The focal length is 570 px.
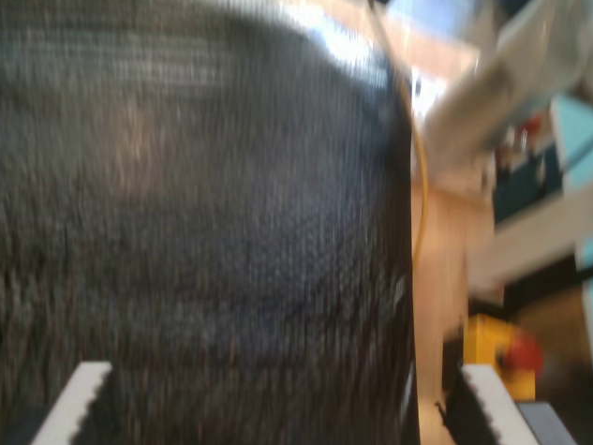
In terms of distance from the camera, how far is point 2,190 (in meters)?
0.43

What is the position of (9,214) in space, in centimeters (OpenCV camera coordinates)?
(-20.9, -0.6, 42.1)

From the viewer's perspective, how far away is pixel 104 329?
0.41 meters

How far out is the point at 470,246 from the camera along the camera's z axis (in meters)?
0.70

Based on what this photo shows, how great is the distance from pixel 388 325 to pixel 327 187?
0.466ft

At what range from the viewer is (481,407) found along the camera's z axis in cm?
11.0

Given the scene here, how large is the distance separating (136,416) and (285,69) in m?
0.37

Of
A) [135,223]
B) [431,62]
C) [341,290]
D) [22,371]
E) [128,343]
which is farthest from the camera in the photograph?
[431,62]

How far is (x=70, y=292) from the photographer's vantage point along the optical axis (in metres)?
0.41

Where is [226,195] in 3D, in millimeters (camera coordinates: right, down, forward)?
(-61, -24, 498)

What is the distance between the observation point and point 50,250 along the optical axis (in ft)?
1.38

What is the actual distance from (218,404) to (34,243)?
17.7 cm

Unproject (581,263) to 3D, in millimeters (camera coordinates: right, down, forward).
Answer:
(277, 40, 561)

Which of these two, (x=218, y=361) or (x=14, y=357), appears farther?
(x=218, y=361)

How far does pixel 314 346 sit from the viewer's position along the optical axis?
460 mm

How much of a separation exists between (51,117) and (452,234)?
46.2cm

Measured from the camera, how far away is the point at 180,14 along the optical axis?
1.875 ft

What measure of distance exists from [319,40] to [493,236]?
295 millimetres

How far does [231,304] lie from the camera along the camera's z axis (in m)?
0.45

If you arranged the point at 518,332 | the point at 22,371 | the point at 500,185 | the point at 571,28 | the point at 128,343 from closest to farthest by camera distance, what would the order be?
the point at 22,371, the point at 128,343, the point at 571,28, the point at 518,332, the point at 500,185

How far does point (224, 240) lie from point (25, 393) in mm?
182

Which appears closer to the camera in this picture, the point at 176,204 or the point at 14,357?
the point at 14,357
